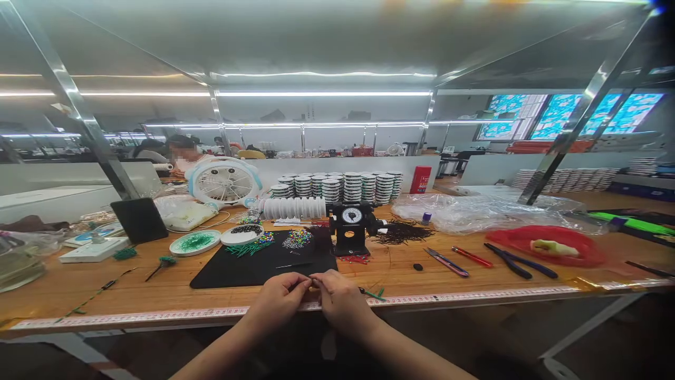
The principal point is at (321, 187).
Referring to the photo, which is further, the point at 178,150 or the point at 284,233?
the point at 178,150

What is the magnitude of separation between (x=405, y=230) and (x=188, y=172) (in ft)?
2.672

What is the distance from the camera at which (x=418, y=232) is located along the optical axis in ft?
1.710

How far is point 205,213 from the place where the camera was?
0.610m

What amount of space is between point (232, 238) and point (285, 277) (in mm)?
291

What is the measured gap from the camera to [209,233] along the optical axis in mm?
520

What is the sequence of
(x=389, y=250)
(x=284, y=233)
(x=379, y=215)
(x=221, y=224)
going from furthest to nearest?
(x=379, y=215) → (x=221, y=224) → (x=284, y=233) → (x=389, y=250)

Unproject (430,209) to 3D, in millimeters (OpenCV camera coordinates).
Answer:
(390, 106, 592)

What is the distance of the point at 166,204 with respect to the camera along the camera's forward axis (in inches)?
24.28

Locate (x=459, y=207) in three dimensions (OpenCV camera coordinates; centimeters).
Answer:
(42.2, 8.3, 50.5)

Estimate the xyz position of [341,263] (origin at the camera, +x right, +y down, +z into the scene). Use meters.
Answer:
(0.047, 0.237, 0.390)

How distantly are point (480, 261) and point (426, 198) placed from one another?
297mm

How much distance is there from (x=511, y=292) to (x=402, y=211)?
34.7cm

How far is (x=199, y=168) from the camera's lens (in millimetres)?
613

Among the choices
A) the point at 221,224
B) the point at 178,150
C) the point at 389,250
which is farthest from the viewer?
the point at 178,150

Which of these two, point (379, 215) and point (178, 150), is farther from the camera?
point (178, 150)

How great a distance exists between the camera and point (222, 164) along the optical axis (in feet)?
2.117

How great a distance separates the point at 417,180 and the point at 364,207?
0.552m

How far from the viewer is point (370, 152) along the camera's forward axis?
10.651 ft

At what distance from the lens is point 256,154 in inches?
90.82

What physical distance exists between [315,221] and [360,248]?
0.196m

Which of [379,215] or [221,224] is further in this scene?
[379,215]

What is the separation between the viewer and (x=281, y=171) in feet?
2.681
